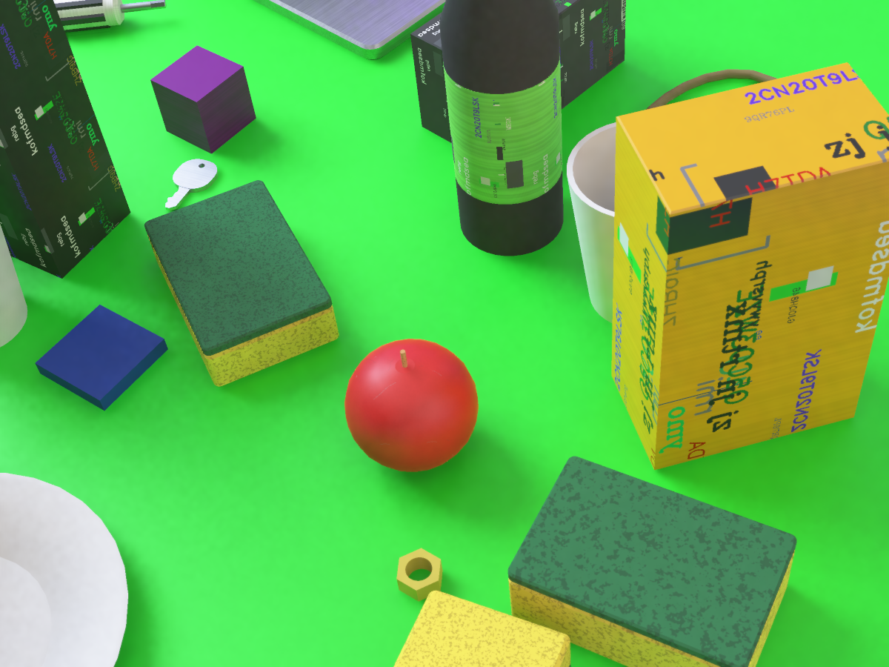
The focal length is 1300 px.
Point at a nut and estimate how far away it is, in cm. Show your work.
Pixel: (416, 563)
Edges: (417, 599), (422, 549)
Size in pixels = √((422 - 417)² + (599 - 549)²) = 50 px
True size ≈ 2.4 cm
Depth = focal length × true size / size in pixels = 1300 × 2.4 / 50 = 62.4 cm
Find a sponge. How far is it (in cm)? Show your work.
Pixel: (241, 282)
Edges: (179, 309), (303, 251)
Size in pixels = √((303 - 179)² + (309 - 251)²) = 137 px
True size ≈ 7.3 cm
Depth = focal length × true size / size in pixels = 1300 × 7.3 / 137 = 69.3 cm
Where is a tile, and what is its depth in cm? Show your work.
Pixel: (101, 356)
Edges: (67, 389), (135, 324)
Size in pixels = √((135 - 67)² + (389 - 324)²) = 94 px
True size ≈ 5.1 cm
Depth = focal length × true size / size in pixels = 1300 × 5.1 / 94 = 70.5 cm
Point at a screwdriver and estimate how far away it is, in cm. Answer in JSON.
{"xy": [98, 12], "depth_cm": 90.0}
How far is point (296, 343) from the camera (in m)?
0.689
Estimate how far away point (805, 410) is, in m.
0.624
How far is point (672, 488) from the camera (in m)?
0.622
